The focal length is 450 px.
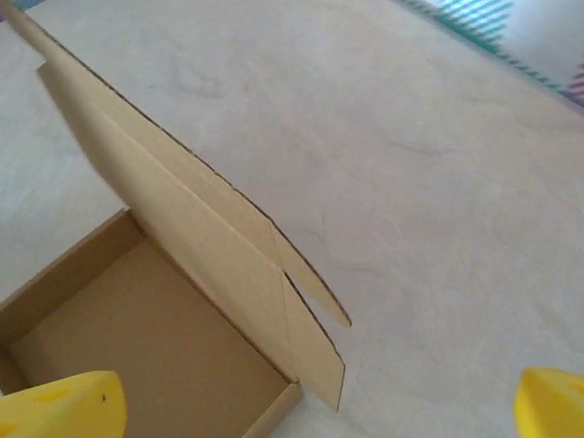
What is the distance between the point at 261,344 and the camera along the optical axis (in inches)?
12.22

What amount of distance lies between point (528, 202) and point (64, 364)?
39.6cm

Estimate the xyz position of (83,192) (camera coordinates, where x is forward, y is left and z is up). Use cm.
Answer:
(43.4, 20.0, 2.5)

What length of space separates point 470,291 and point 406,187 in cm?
10.6

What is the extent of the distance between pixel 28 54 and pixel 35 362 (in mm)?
395

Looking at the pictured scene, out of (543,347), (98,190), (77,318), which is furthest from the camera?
(98,190)

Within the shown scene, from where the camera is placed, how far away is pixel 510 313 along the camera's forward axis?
1.056 ft

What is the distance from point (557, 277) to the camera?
1.086 feet

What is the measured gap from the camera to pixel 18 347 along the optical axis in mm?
357

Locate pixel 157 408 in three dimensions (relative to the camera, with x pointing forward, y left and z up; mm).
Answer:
(319, 96, -136)

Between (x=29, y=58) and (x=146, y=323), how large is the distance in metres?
0.398

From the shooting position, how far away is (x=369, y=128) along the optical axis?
0.430 metres

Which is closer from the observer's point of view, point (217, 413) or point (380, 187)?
point (217, 413)

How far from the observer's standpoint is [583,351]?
301 millimetres

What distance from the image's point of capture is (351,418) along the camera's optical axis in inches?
11.83

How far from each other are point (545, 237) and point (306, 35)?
1.101 feet

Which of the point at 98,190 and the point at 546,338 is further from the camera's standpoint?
the point at 98,190

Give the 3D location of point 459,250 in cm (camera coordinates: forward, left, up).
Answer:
(35.3, -13.6, -2.5)

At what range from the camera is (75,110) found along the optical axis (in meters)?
0.263

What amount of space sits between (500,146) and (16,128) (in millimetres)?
499

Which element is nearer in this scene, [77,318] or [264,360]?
[264,360]

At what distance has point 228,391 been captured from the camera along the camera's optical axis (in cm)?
31.9

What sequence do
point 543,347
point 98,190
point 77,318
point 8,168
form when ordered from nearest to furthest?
point 543,347, point 77,318, point 98,190, point 8,168
